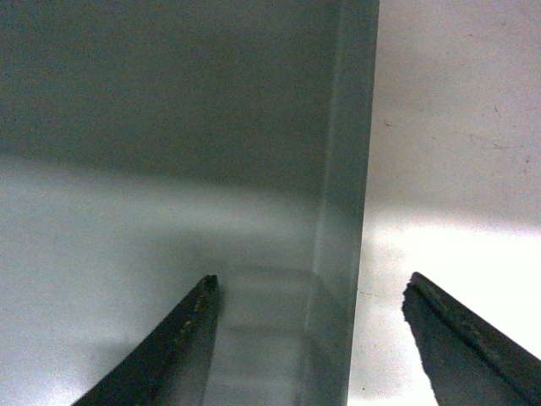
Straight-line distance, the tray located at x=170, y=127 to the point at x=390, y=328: 9.9 cm.
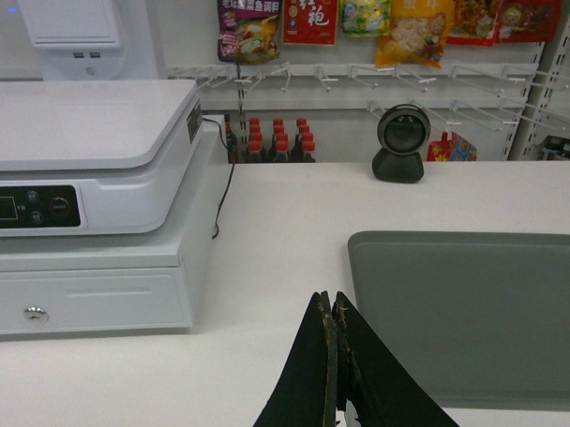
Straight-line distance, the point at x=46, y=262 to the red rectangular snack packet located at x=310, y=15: 89.8 cm.
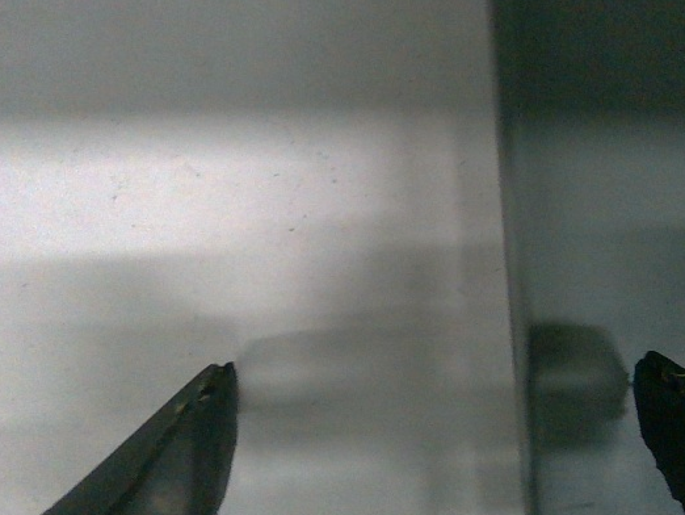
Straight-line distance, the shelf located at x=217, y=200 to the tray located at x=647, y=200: 8.7 cm.
